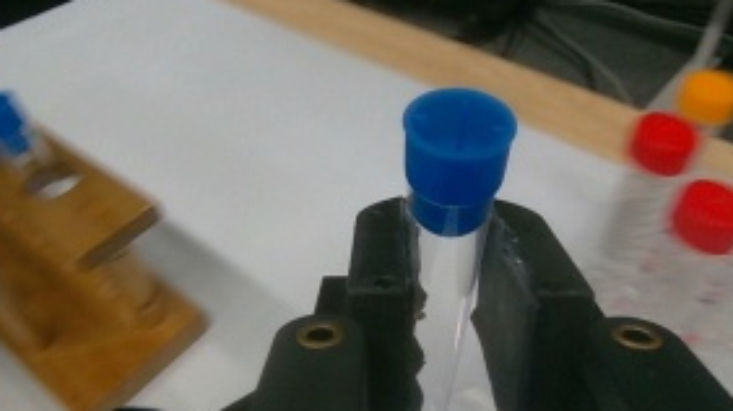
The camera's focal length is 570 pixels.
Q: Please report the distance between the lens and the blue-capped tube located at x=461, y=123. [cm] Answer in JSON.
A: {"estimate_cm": 7.0}
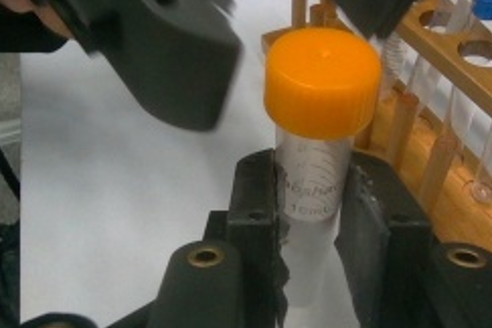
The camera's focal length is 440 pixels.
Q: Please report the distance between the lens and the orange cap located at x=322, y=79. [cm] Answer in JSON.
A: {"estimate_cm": 6.1}
